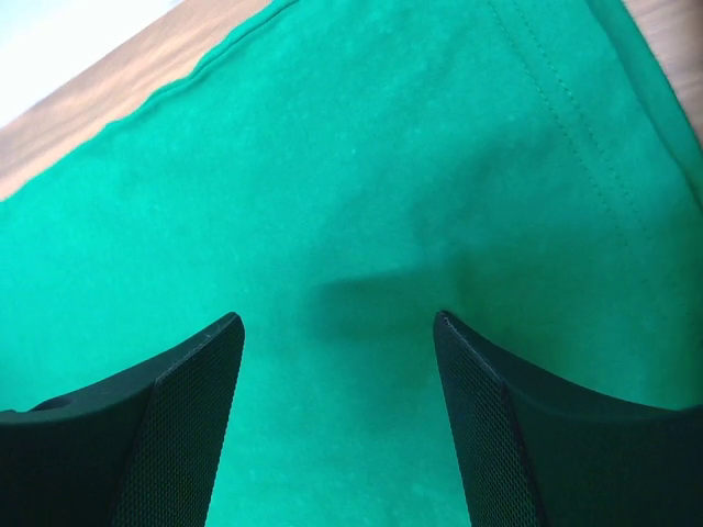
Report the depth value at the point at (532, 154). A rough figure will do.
5 inches.
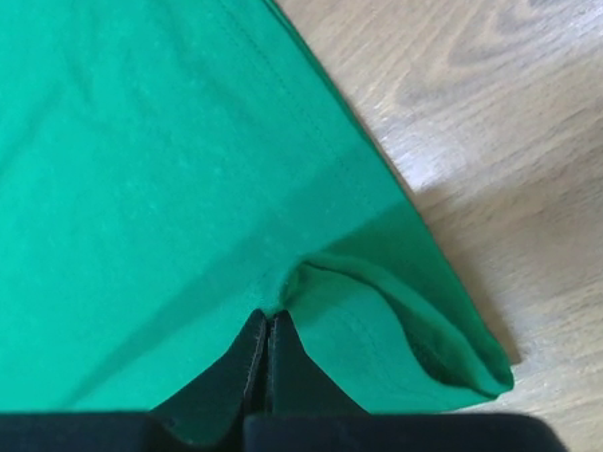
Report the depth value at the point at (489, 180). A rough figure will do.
7 inches.
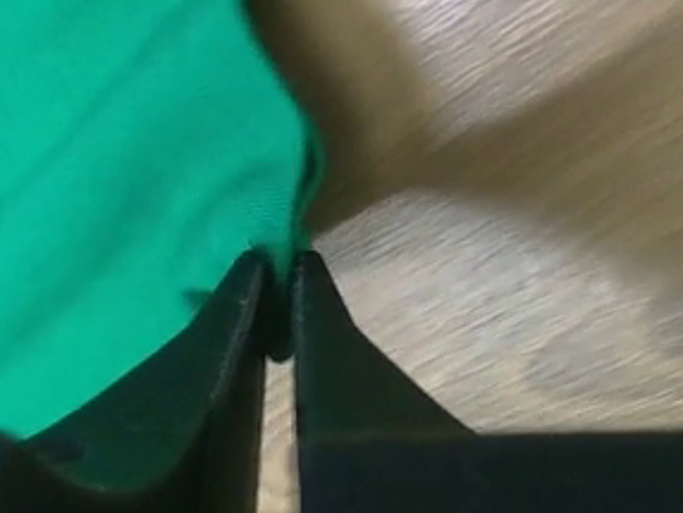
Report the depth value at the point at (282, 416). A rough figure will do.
3 inches.
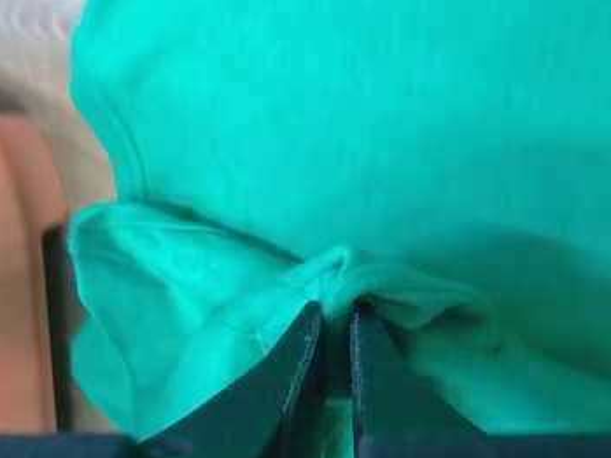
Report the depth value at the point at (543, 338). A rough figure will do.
7 inches.
